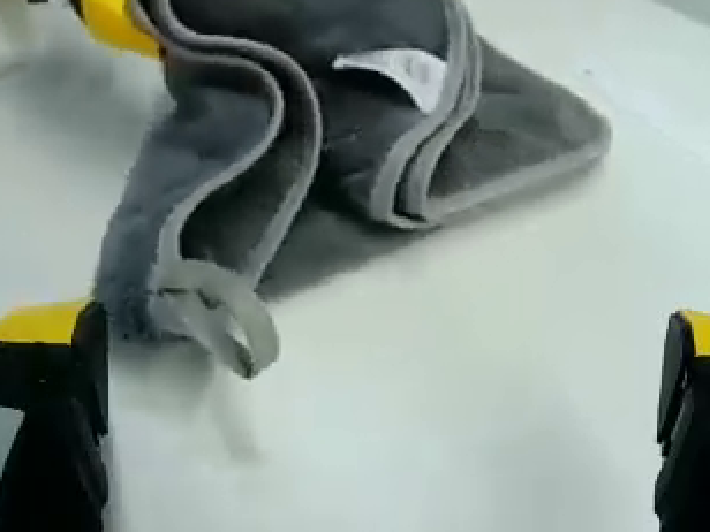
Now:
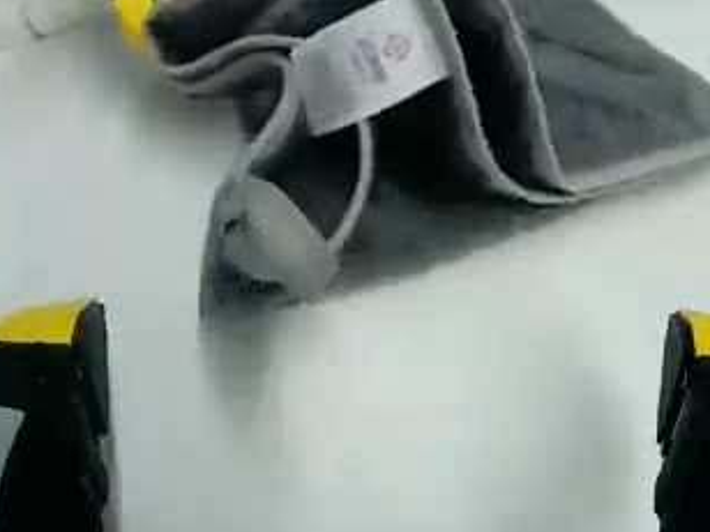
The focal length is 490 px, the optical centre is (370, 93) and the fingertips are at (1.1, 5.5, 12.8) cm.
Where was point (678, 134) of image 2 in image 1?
[545, 150]
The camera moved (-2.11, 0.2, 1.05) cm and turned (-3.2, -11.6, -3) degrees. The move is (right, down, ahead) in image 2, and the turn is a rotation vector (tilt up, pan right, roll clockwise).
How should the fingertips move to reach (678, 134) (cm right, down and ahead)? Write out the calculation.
Same point in image 1: (545, 150)
Lens distortion: too large to triangulate
Depth by eye ≈ 21.2 cm
Right of the camera ≈ 15.5 cm
Down from the camera ≈ 2.1 cm
Offset = (right, down, depth) - fingertips = (15.5, 2.1, 21.2) - (1.1, 5.5, 12.8) = (14.4, -3.4, 8.4) cm
Would the fingertips close on that exact spot? no
